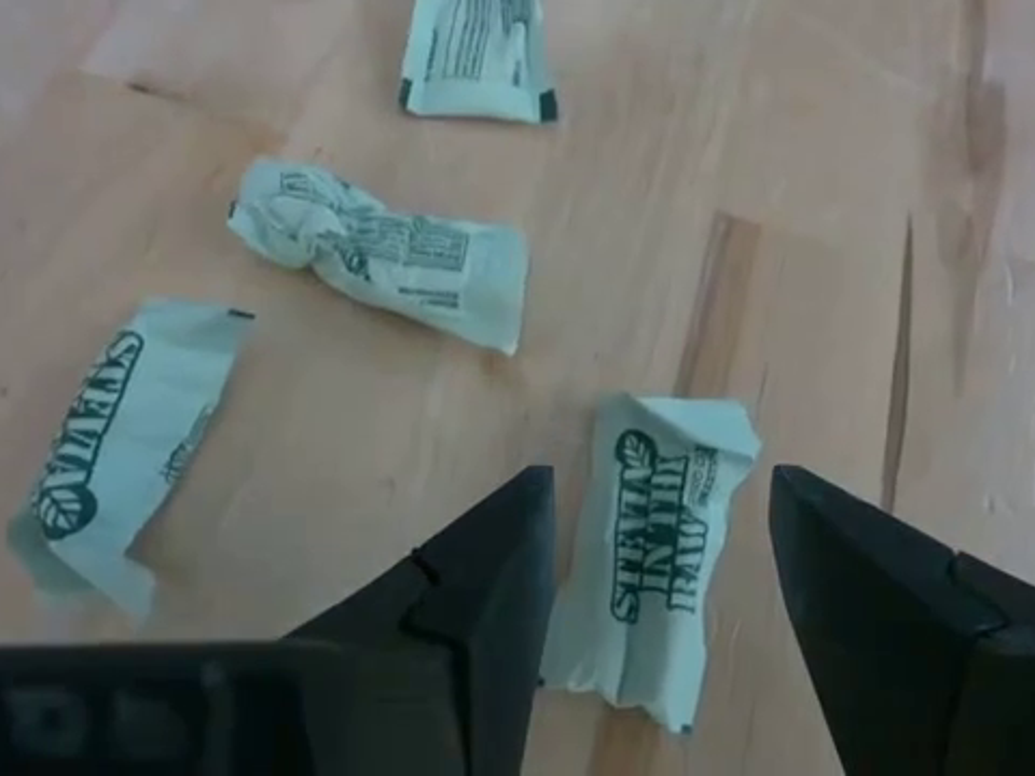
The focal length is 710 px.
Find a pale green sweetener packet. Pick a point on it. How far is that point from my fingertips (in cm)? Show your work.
Where the fingertips would meet: at (679, 503), depth ~ 10.9 cm
Pale green sweetener packet: at (126, 442), depth ~ 10.6 cm
Ahead = object depth - fingertip depth = 10.6 - 10.9 = -0.3 cm
Right of the fingertips ~ -8.4 cm
Down from the fingertips ~ -0.9 cm
Distance = sqrt(ahead**2 + right**2 + down**2) = sqrt((-0.3)**2 + (-8.4)**2 + (-0.9)**2) = 8.5 cm
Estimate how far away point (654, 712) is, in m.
0.110
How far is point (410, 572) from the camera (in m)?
0.071
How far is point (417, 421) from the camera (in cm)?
12.4
